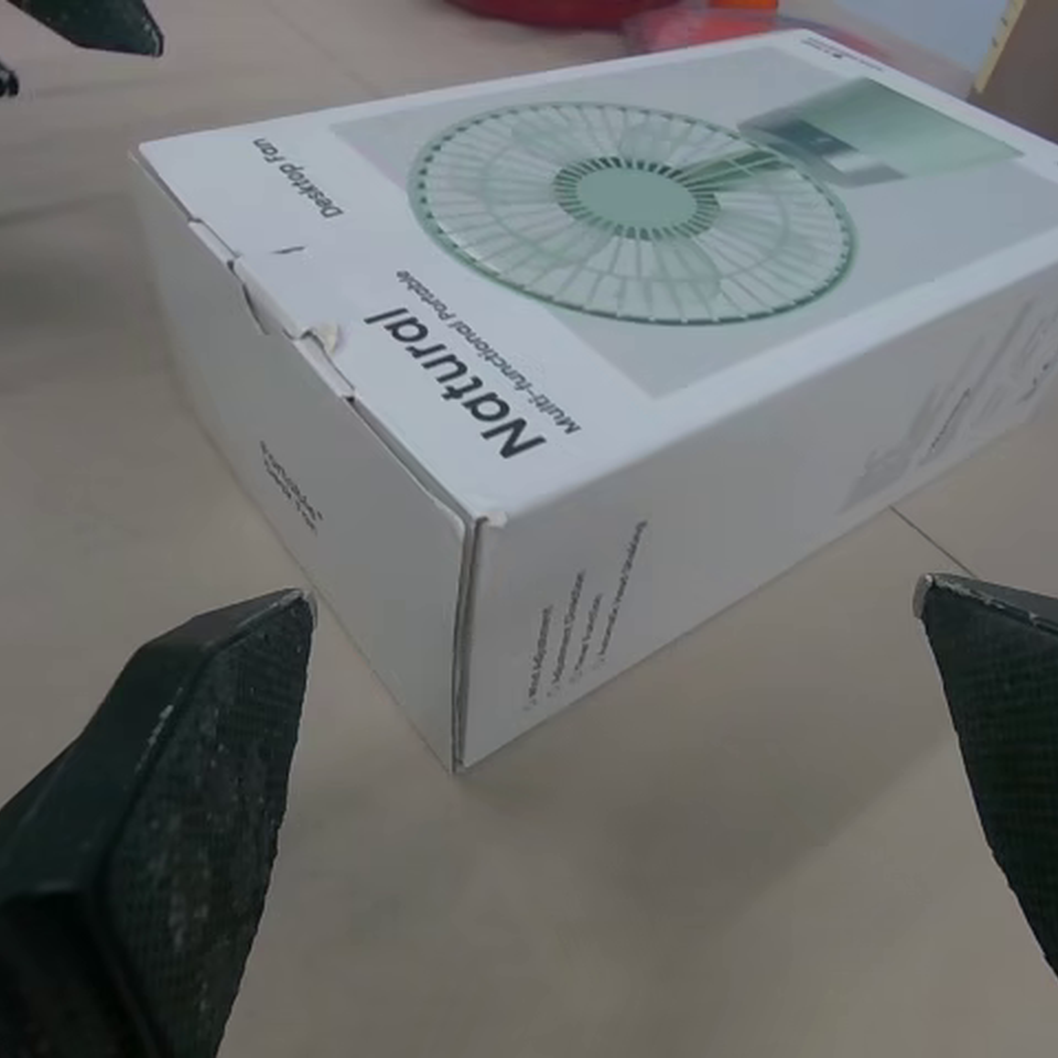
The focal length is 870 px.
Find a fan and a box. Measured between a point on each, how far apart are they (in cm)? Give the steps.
Fan: at (613, 210), depth ≈ 20.9 cm
Box: at (554, 353), depth ≈ 17.0 cm
Offset across the image ≈ 4.5 cm
Depth offset = 20.9 - 17.0 = 3.9 cm
Straight-line distance = √(offset across the image² + depth offset²) = √(4.5² + 3.9²) = 6.0 cm
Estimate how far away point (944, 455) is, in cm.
28.2
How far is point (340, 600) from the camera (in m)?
0.215
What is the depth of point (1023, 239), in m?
0.231
